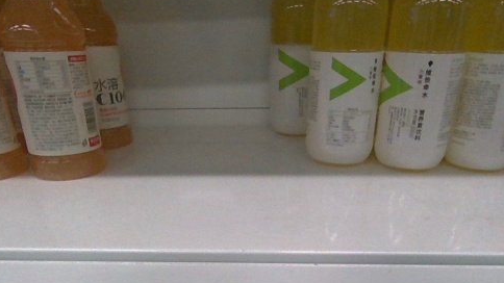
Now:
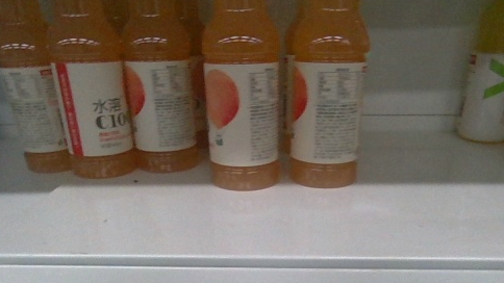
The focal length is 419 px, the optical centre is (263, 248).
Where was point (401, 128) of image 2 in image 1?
[223, 121]
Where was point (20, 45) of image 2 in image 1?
out of view
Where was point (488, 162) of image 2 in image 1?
[265, 155]
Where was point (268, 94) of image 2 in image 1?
out of view
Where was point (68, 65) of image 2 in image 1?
out of view
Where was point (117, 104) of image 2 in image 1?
out of view
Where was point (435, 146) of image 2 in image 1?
[236, 138]
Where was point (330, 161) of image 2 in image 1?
[55, 154]
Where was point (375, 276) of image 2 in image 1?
[8, 270]
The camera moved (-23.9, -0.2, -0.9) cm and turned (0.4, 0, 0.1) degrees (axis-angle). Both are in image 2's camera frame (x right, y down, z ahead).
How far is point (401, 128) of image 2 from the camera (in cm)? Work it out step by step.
Same point in image 1: (223, 121)
Lens distortion: small
Without the rotation = (223, 121) rotated by (-0.4, 0, -0.1) degrees = (223, 124)
Disparity in x = 223 - 401 = -178 px
Pixels from centre = 223 - 263 = -40 px
Depth = (focal length * move right - pixels from centre * move ahead) / disparity = (419 * (-23.9) - (-40) * (-0.9)) / (-178) = (-10014.1 - 36) / (-178) = -10050.1 / (-178) = 56.5 cm
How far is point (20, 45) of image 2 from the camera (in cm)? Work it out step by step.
Same point in image 1: out of view, so can't triangulate
Estimated depth ~ 38.5 cm
